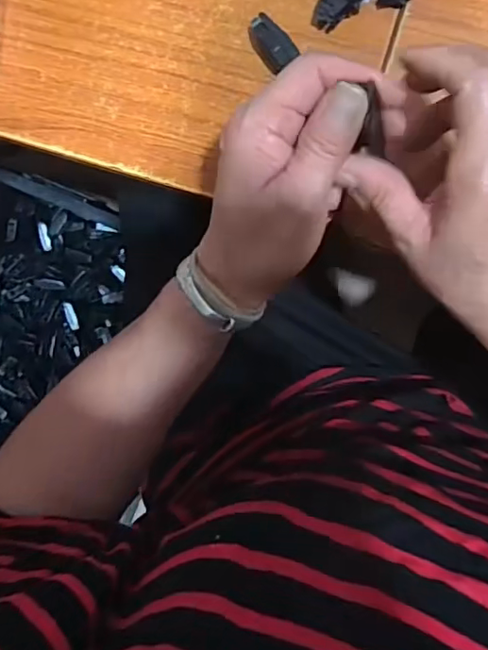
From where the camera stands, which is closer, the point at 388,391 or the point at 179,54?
the point at 179,54

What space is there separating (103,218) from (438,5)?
483 millimetres

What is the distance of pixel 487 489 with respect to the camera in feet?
1.030

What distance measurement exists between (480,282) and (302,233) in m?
0.086

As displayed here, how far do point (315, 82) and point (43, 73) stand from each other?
0.774 ft

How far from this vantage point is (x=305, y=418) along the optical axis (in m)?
0.420

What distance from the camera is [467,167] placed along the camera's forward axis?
8.89 inches

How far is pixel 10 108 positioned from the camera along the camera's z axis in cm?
39.0

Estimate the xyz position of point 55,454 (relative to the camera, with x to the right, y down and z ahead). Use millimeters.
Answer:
(-103, 69, 326)

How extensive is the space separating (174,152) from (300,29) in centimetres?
11.8

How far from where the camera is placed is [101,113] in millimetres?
374

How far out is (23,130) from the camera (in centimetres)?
38.7

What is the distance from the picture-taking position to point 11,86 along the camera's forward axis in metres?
0.390

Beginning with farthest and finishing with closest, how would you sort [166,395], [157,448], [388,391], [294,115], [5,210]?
[5,210] → [388,391] → [157,448] → [166,395] → [294,115]

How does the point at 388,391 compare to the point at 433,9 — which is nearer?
the point at 433,9

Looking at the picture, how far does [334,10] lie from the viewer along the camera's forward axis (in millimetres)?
326

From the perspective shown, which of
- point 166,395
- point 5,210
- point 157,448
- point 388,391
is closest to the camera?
point 166,395

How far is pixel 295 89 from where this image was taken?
240 mm

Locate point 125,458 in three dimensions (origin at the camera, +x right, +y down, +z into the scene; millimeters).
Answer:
(-66, 73, 334)

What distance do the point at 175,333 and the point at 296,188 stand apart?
10.4cm

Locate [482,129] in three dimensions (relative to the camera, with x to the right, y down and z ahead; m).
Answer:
(0.101, -0.082, 0.219)

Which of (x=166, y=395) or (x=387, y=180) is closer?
(x=387, y=180)

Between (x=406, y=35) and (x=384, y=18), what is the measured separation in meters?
0.019
